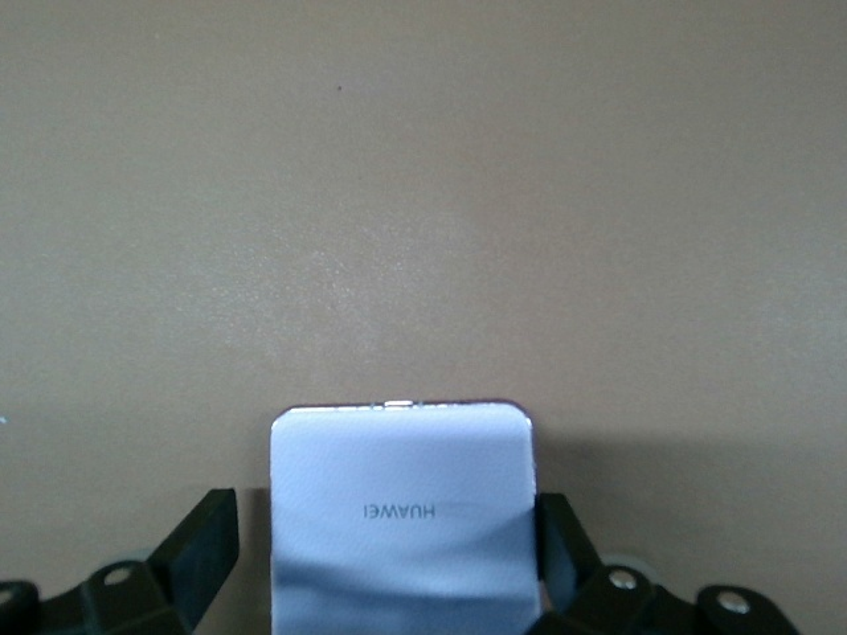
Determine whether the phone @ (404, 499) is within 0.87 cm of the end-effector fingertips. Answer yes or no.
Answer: No
